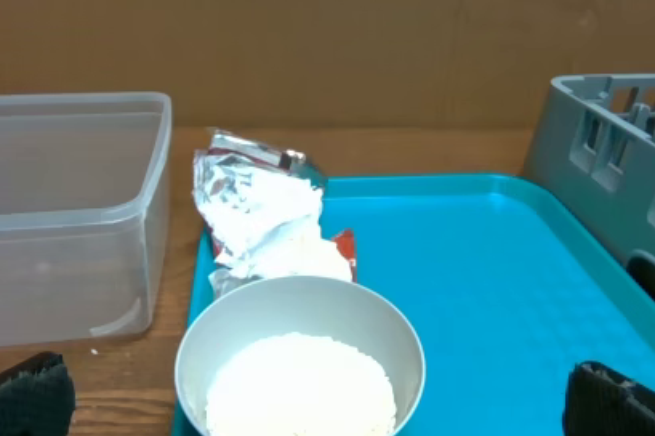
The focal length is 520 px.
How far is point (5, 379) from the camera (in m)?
0.08
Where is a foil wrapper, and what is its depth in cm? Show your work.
Pixel: (260, 185)
Edge pixels: (201, 215), (321, 200)
Apparent size = √((321 − 201)² + (215 − 200)²) = 121 px
True size ≈ 8.8 cm
Depth = focal length × true size / apparent size = 520 × 8.8 / 121 = 37.8 cm
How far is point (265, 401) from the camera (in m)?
0.27
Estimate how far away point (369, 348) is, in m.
0.29
